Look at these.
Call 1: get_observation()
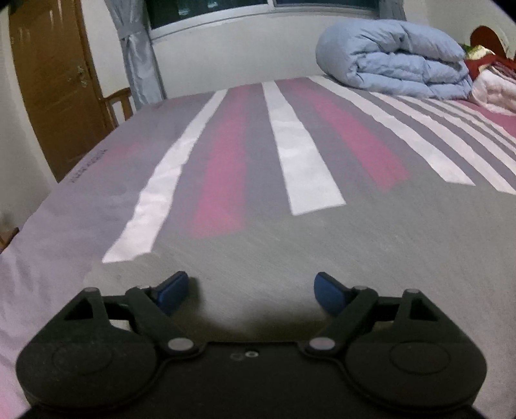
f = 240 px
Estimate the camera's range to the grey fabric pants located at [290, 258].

18.7 centimeters.

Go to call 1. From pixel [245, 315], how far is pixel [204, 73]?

152.1 centimeters.

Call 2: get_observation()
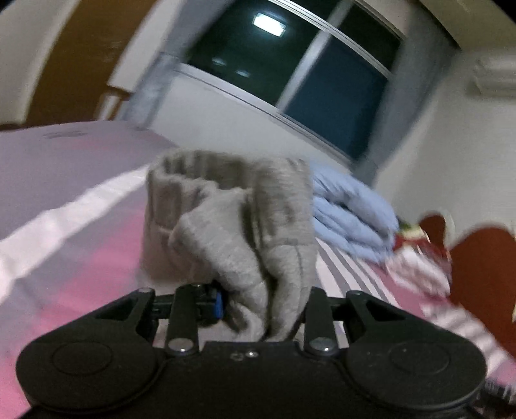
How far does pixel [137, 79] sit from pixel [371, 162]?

183.1 centimeters.

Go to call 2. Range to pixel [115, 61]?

120.0 centimeters.

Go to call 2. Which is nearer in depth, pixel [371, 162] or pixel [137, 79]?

Pixel [137, 79].

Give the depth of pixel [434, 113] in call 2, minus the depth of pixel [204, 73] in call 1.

35.7 centimeters.

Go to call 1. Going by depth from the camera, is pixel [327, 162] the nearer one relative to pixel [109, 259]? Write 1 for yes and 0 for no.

0

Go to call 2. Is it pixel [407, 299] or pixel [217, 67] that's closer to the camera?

Pixel [407, 299].

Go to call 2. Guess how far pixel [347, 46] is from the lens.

144.4 centimeters.

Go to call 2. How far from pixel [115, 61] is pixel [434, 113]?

273.5 centimeters.

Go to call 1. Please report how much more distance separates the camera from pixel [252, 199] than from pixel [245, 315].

10.2 centimeters.

